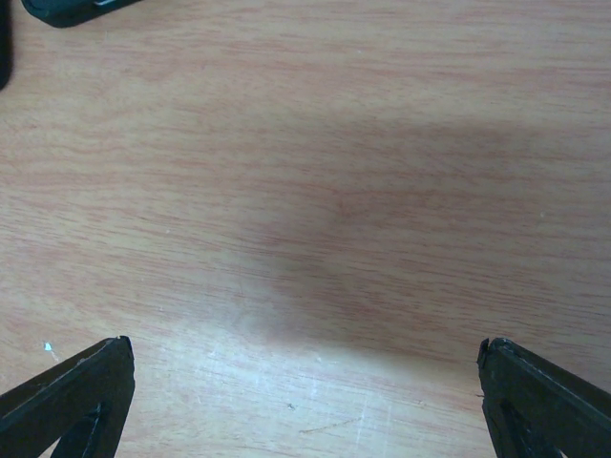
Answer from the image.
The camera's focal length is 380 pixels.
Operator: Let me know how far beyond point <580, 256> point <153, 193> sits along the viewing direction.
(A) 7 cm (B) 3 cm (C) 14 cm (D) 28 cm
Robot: (B) 3 cm
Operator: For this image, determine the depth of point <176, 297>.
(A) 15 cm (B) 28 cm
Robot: (A) 15 cm
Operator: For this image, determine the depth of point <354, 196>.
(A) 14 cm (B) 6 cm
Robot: (A) 14 cm
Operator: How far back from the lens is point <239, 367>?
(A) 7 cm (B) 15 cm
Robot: (B) 15 cm
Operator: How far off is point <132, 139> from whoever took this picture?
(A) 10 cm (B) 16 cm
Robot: (B) 16 cm
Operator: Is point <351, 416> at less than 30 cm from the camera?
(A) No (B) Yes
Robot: (B) Yes
